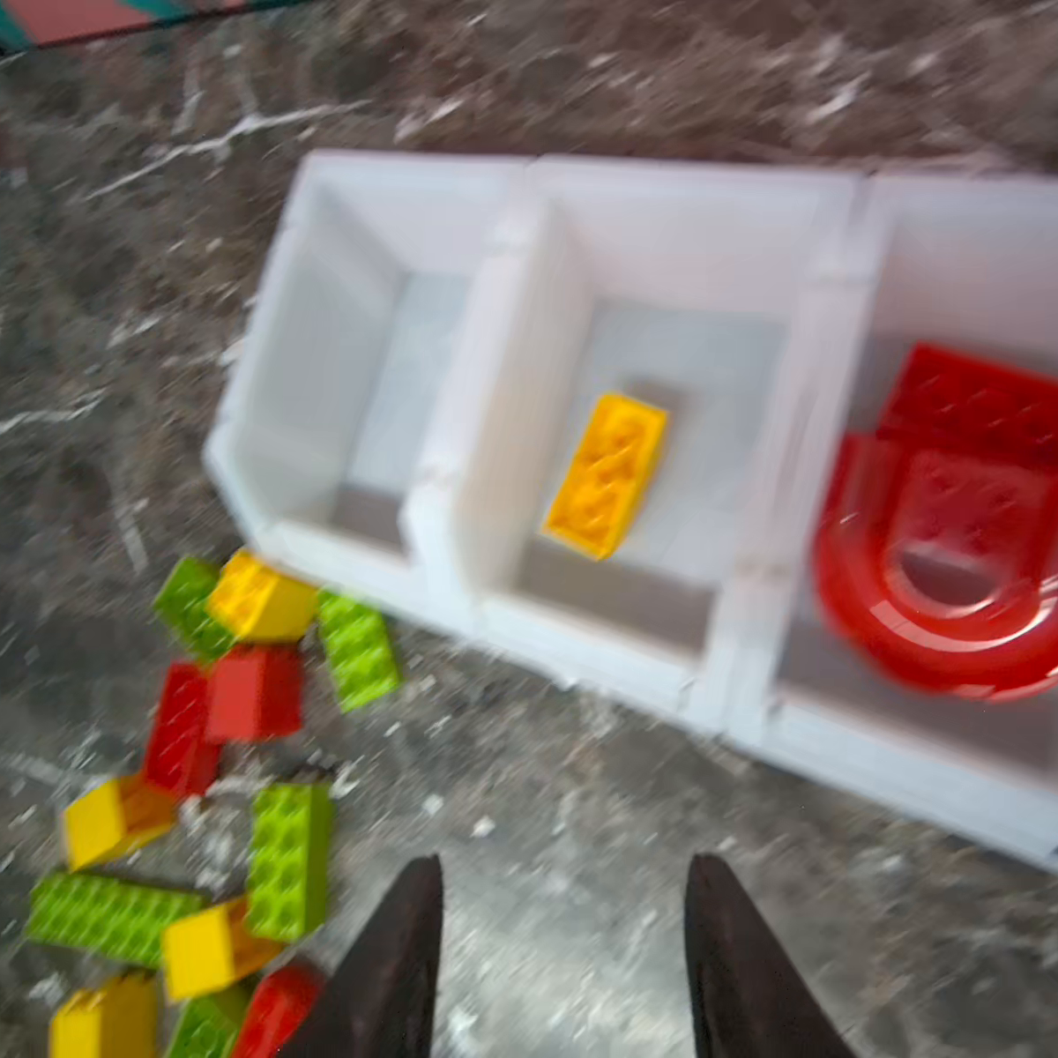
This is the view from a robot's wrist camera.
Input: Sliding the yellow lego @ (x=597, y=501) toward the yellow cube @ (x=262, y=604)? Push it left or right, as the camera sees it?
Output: left
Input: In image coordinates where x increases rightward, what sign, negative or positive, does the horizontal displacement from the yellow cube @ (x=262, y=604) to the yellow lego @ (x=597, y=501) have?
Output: positive
